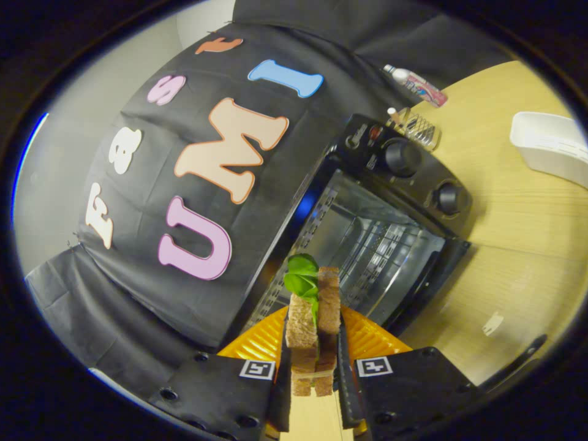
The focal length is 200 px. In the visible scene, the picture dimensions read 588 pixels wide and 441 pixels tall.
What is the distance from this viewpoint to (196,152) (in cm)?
61.5

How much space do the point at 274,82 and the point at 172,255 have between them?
2.788 feet

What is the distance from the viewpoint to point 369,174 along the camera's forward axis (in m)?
0.15

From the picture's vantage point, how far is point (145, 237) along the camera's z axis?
2.135 ft

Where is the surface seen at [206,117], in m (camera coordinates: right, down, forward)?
(-0.335, -0.438, 0.605)

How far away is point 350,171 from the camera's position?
0.15 meters

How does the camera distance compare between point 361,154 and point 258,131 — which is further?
point 258,131

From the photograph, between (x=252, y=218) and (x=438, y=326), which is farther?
(x=252, y=218)

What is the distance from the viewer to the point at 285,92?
60.5cm

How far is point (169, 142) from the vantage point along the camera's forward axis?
0.61 metres

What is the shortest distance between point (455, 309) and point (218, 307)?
2.552ft

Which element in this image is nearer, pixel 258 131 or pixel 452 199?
pixel 452 199

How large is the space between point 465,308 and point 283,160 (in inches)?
25.25

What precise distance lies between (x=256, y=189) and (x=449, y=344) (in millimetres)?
652

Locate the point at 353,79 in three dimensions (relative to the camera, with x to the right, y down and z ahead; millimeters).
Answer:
(219, -666, 596)

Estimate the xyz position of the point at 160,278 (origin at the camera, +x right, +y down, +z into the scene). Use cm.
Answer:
(-56.6, 26.4, 66.9)

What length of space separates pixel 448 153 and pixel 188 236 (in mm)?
816

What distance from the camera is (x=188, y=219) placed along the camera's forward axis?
0.65m

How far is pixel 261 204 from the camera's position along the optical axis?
649 millimetres

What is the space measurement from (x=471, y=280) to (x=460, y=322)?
58mm

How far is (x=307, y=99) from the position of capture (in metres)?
0.61

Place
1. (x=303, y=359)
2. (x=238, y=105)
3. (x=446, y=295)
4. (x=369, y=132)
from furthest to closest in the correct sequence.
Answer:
(x=238, y=105)
(x=446, y=295)
(x=369, y=132)
(x=303, y=359)

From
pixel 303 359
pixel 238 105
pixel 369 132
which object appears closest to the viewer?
pixel 303 359
